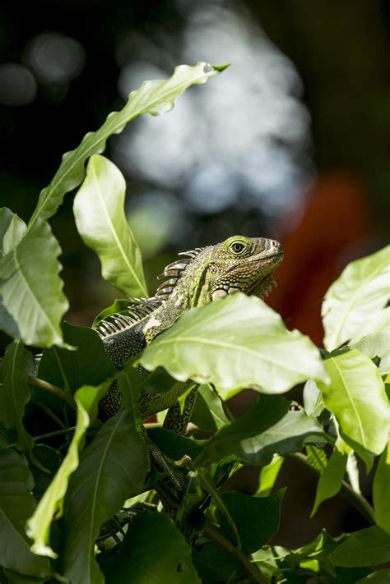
the dark shaded leaf seen at column 263, row 433 width across (centimeters): 4.7
camera depth of the dark shaded leaf seen at column 263, row 433 (centimeters): 84.6
